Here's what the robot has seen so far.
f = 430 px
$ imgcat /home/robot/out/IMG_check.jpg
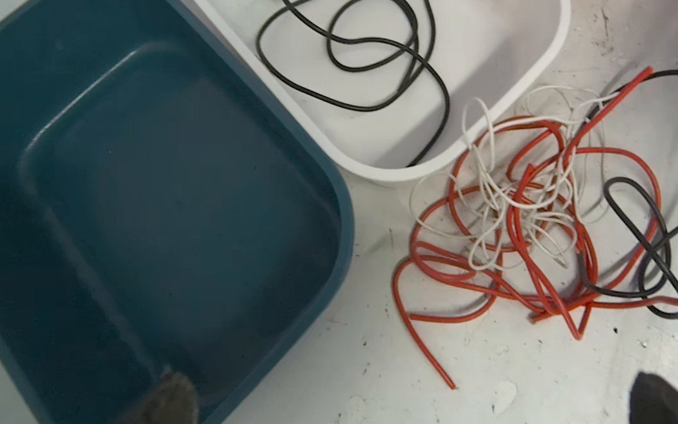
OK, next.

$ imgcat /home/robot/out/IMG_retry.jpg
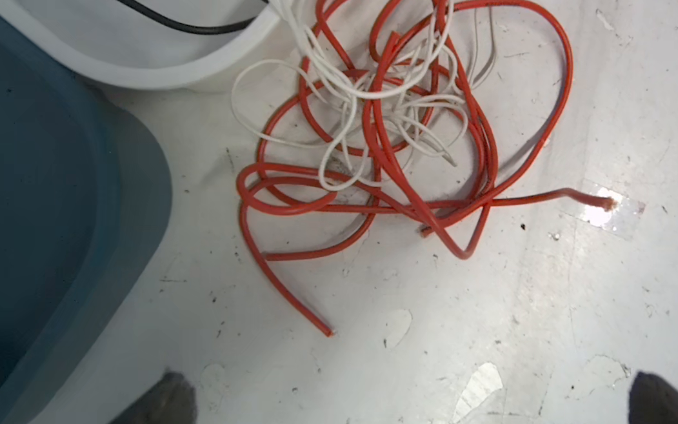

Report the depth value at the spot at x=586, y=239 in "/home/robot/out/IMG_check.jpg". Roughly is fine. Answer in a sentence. The depth is 10 inches.
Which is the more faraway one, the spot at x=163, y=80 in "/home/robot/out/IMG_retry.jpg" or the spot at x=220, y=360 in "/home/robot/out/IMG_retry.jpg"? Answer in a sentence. The spot at x=220, y=360 in "/home/robot/out/IMG_retry.jpg" lies farther out.
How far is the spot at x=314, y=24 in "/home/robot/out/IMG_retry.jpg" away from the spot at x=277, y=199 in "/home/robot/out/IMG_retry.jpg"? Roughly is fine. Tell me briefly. About 3 inches, straight-line.
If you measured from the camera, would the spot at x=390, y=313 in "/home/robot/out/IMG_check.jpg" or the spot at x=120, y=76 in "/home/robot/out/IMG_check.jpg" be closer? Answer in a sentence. The spot at x=390, y=313 in "/home/robot/out/IMG_check.jpg" is in front.
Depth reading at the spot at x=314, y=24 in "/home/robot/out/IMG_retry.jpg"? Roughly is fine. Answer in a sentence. The spot at x=314, y=24 in "/home/robot/out/IMG_retry.jpg" sits about 8 inches away.
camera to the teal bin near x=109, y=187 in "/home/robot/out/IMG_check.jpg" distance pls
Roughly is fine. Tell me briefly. Approximately 12 inches.
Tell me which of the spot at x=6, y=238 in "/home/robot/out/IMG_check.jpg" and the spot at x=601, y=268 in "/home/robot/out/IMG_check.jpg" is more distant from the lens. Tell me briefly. Farther: the spot at x=6, y=238 in "/home/robot/out/IMG_check.jpg"
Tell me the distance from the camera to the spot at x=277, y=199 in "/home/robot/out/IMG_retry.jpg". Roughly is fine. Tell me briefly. 8 inches from the camera.
